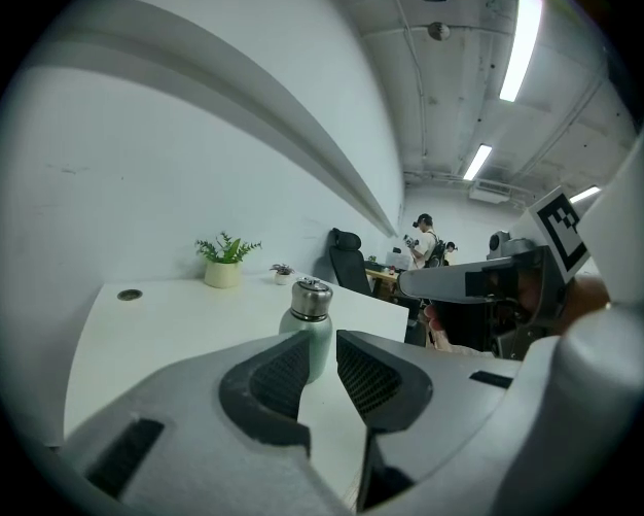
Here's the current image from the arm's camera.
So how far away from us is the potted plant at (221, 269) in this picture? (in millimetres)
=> 426 mm
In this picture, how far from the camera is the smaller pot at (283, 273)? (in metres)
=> 0.579 m
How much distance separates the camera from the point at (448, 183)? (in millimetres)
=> 3321 mm
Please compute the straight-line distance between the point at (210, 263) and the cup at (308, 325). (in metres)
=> 0.411 m
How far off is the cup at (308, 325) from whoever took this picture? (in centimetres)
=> 17.6 cm
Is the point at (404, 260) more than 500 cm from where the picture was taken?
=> No
